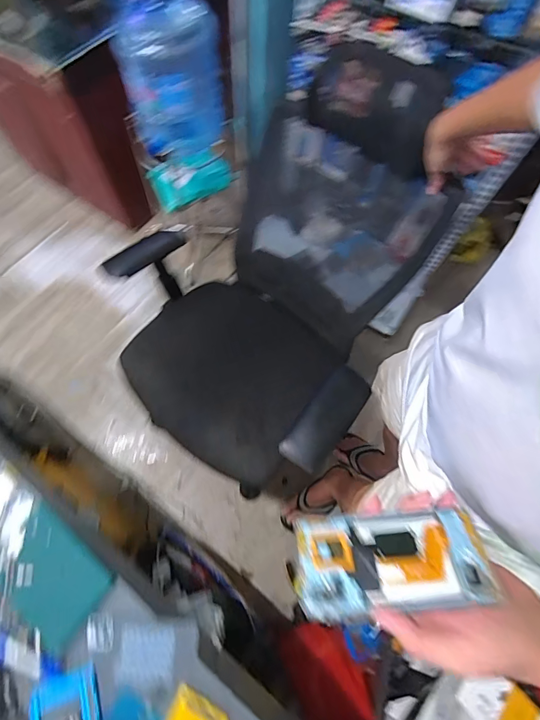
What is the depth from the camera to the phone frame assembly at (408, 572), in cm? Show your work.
Edges: (293, 582), (486, 557)
True size across the view ~ 17.2 cm
Size in the image = sqrt((486 - 293)**2 + (582 - 557)**2) = 195 px
Focal length ~ 380 px
Depth = focal length * true size / size in the image = 380 * 17.2 / 195 = 33.5 cm
